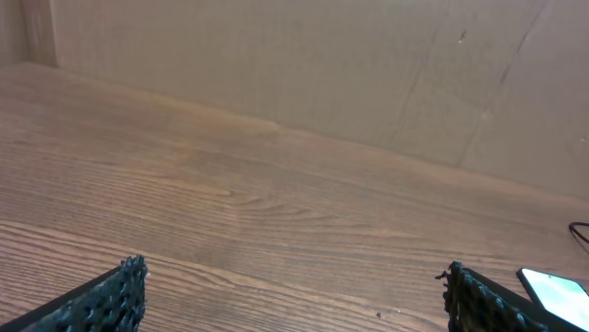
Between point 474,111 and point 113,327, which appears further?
point 474,111

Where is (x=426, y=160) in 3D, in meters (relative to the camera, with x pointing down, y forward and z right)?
(-0.011, 0.603, 0.255)

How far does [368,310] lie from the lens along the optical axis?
0.286 m

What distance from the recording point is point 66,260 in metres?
0.267

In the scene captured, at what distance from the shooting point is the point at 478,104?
1.849 ft

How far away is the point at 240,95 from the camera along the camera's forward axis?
0.598 metres

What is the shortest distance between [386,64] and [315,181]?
25.2cm

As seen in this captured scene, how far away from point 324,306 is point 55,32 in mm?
654

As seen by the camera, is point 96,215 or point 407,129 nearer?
point 96,215

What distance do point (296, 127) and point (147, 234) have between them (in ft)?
1.192

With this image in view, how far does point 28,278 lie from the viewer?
9.71 inches

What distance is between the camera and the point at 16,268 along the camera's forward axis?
0.828ft

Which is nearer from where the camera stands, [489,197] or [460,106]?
[489,197]

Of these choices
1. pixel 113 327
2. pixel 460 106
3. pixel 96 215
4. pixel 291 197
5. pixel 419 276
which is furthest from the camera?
pixel 460 106

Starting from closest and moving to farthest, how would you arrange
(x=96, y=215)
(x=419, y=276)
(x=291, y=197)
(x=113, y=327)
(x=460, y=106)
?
(x=113, y=327), (x=96, y=215), (x=419, y=276), (x=291, y=197), (x=460, y=106)

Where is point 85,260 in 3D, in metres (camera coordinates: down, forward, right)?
(0.081, 0.271, -0.178)

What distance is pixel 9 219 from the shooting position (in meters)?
0.290

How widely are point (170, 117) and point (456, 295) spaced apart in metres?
0.518

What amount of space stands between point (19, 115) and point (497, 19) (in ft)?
2.370

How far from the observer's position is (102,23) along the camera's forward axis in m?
0.558

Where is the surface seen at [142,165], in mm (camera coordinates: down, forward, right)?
(-1, 401, -192)

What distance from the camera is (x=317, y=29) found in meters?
0.529

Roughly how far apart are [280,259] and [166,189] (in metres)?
0.160
